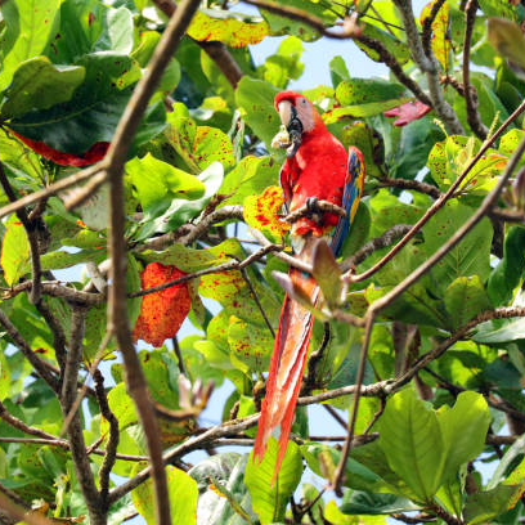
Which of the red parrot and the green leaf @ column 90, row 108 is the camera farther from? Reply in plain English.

My answer is the red parrot.

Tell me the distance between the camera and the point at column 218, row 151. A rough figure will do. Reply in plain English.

Somewhere near 3.1m.

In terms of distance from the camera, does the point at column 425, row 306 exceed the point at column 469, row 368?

no

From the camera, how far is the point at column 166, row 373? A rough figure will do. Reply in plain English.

The camera is 3.4m from the point at column 166, row 373.

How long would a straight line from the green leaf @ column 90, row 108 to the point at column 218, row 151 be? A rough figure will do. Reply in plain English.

I'd say 0.5m.

